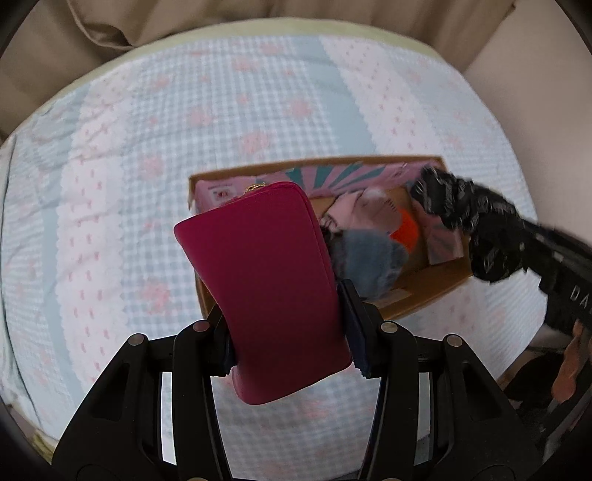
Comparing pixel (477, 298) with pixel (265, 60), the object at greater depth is pixel (265, 60).
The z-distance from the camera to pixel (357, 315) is 86 millimetres.
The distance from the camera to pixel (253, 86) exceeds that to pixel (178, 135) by 49 millimetres.
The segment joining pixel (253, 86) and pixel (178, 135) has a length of 170 millimetres.
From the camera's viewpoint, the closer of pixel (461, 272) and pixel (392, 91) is pixel (461, 272).
